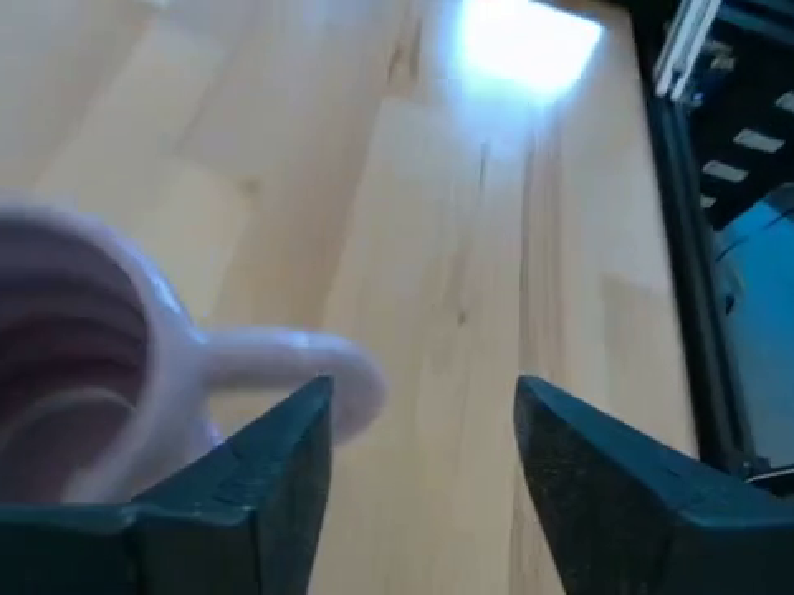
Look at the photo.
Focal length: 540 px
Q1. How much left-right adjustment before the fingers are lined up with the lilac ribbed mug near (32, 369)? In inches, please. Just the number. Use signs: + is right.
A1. -4.3

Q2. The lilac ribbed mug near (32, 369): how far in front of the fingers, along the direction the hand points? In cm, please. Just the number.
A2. 4.2

